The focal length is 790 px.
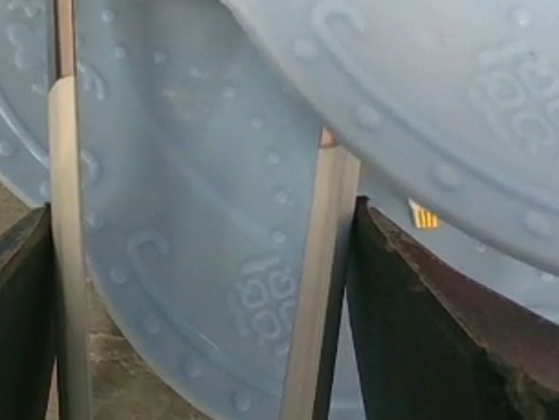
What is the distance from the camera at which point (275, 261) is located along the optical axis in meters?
0.19

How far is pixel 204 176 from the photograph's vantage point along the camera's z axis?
19.0cm

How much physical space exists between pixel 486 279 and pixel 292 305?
0.162ft

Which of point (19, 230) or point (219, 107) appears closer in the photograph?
point (19, 230)

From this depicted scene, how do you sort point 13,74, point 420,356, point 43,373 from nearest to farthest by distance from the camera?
1. point 420,356
2. point 43,373
3. point 13,74

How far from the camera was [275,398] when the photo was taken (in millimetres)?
173

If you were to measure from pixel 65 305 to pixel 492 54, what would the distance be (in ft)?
0.28

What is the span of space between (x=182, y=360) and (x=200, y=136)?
0.05 metres

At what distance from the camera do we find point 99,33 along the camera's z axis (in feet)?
0.61

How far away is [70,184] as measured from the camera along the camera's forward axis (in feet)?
0.48

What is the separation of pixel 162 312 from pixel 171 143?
4.1 centimetres

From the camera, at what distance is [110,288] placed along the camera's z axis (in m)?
0.17

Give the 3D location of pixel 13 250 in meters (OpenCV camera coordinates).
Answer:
(-0.040, 0.006, 0.117)

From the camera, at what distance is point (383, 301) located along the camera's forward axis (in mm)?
122

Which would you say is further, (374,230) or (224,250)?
(224,250)

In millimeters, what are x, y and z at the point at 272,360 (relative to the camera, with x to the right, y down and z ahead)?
(-2, 33, 180)

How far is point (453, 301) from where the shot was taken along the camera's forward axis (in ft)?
0.33

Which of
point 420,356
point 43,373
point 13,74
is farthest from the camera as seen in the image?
point 13,74

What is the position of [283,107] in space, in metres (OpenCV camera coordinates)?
(0.001, -0.026, 0.197)

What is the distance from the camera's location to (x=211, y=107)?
0.635 ft

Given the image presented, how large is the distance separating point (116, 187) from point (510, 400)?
0.12m

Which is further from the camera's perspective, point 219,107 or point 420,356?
point 219,107
